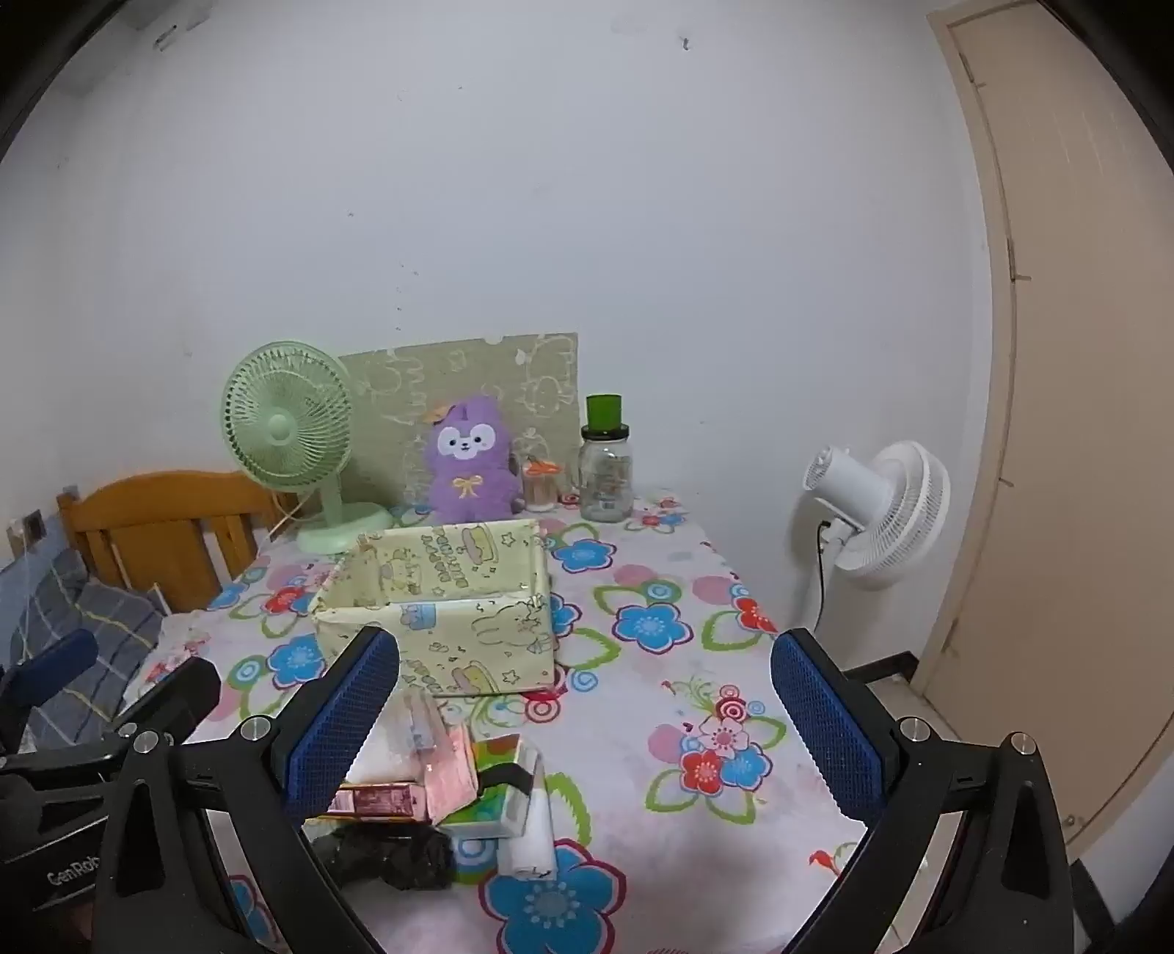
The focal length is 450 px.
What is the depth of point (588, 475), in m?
0.68
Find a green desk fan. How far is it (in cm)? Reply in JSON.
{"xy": [287, 398], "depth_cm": 49.4}
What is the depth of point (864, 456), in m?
0.86
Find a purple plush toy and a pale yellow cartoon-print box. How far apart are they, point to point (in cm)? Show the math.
Purple plush toy: at (467, 455), depth ≈ 67.2 cm
Pale yellow cartoon-print box: at (470, 574), depth ≈ 47.0 cm
Offset across the image ≈ 16.0 cm
Depth offset = 67.2 - 47.0 = 20.2 cm
Straight-line distance = √(offset across the image² + depth offset²) = √(16.0² + 20.2²) = 25.8 cm
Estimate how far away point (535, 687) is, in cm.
35.7
